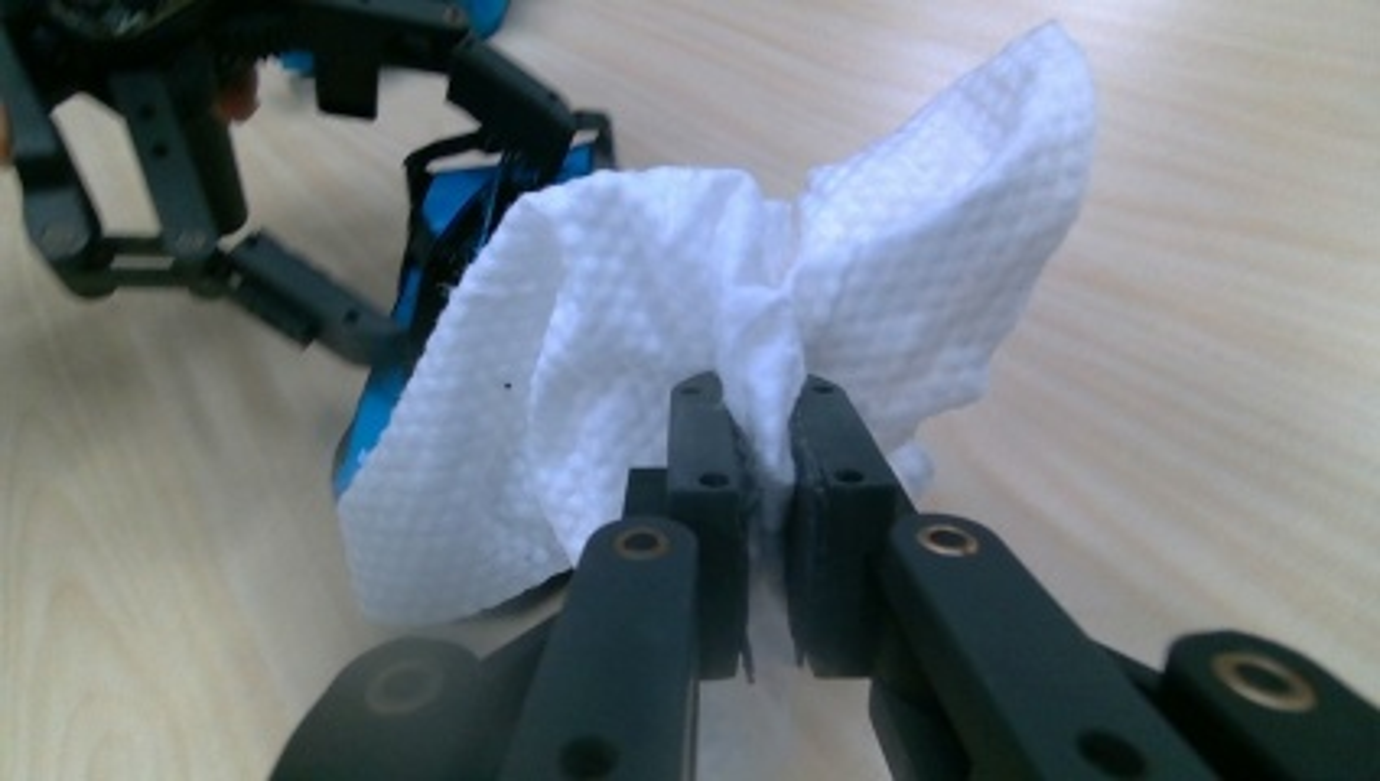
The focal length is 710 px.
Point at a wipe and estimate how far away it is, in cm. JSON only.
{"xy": [652, 274], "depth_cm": 8.5}
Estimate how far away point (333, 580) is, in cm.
17.1
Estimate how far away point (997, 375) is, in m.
0.173
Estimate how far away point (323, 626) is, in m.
0.164
